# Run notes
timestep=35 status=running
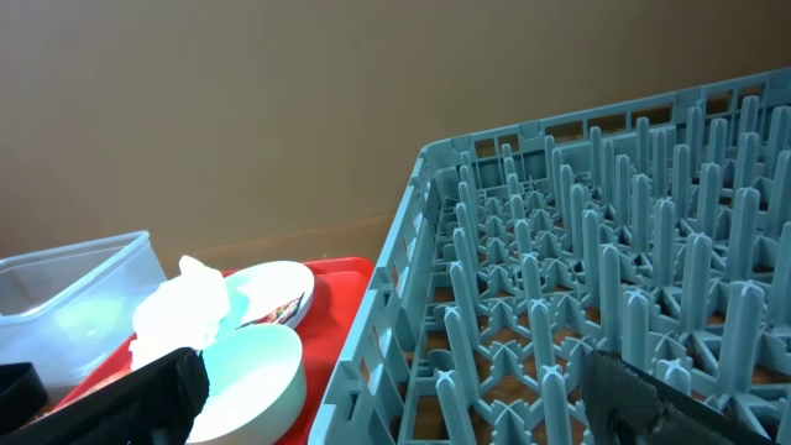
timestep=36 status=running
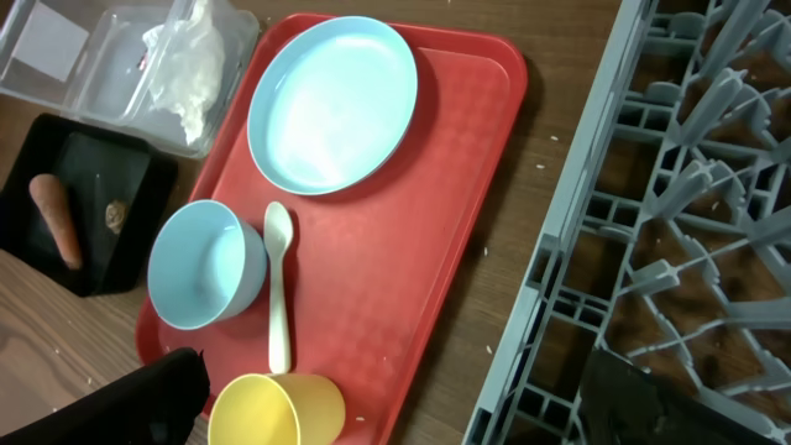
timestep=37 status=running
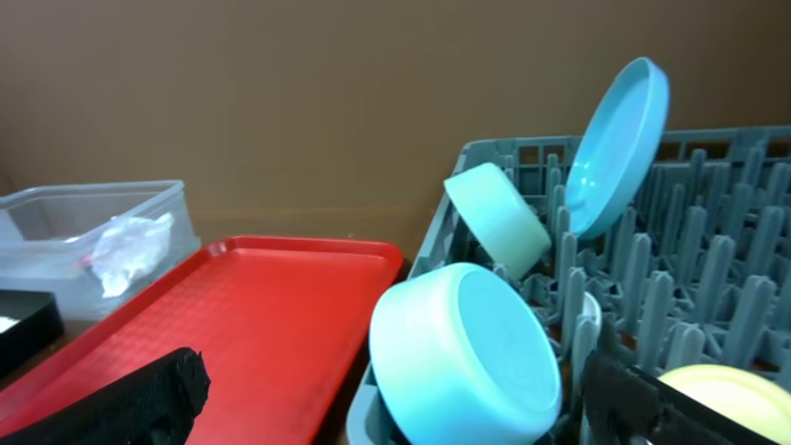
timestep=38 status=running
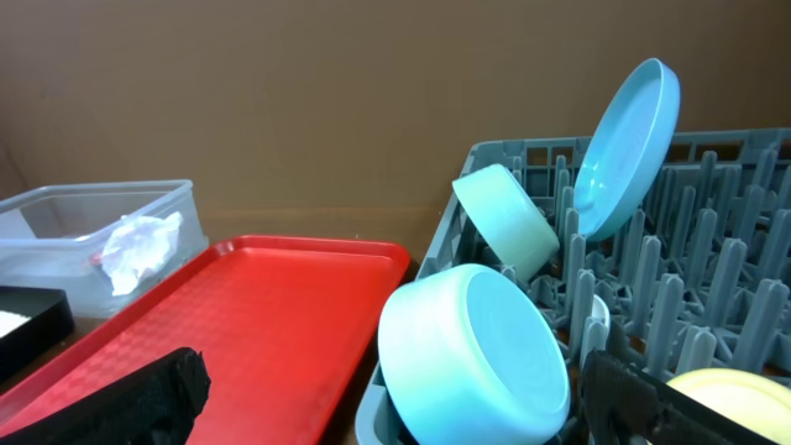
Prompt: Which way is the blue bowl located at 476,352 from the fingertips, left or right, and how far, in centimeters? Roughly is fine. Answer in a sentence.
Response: That's 4 centimetres to the right.

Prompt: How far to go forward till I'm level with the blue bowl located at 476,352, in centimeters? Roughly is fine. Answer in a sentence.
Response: That'd be 7 centimetres.

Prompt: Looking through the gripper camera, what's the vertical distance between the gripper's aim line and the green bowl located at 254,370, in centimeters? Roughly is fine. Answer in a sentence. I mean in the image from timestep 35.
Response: Jog 21 centimetres down.

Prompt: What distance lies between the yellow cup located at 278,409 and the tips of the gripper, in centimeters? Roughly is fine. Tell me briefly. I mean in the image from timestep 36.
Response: Around 27 centimetres, I'd say.

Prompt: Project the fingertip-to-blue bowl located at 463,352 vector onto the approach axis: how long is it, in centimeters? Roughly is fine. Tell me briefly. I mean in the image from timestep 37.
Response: 7 centimetres ahead.

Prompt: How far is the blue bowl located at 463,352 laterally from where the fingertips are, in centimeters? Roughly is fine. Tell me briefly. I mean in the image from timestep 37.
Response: 3 centimetres to the right or so.

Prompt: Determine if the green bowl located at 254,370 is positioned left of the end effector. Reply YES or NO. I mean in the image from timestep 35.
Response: YES

